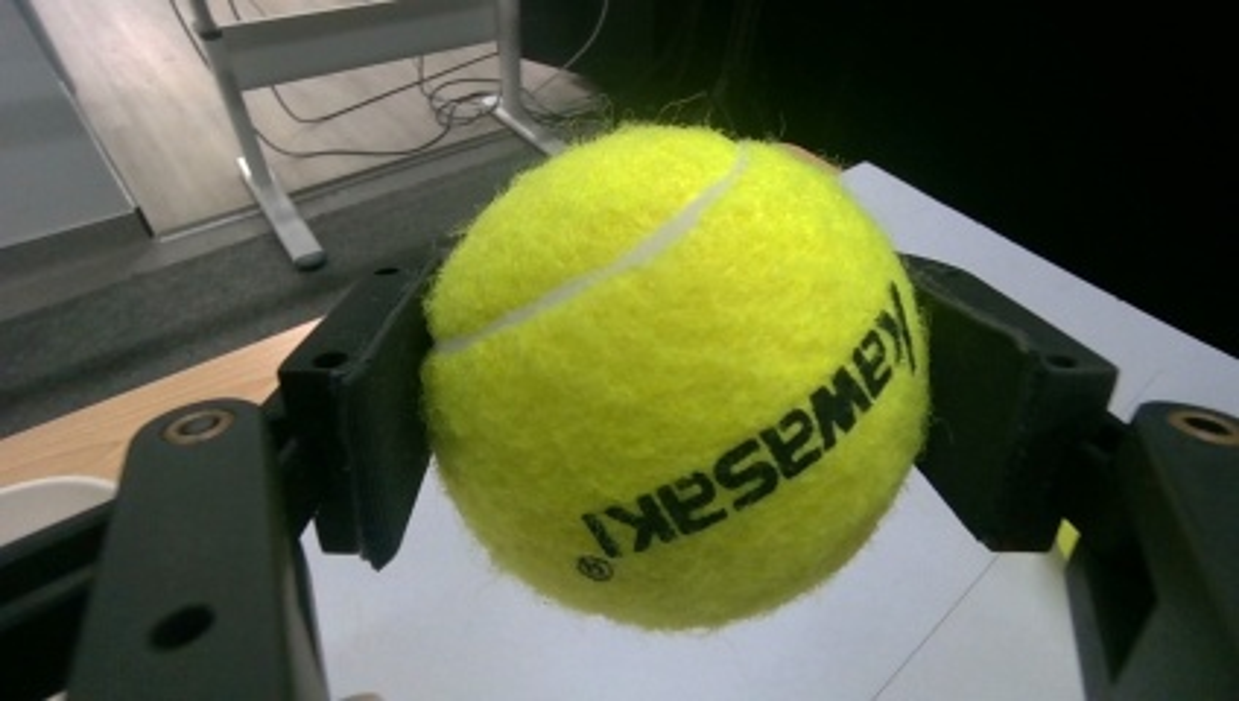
width of the tennis ball seen at (676, 387) (m) ... 0.070
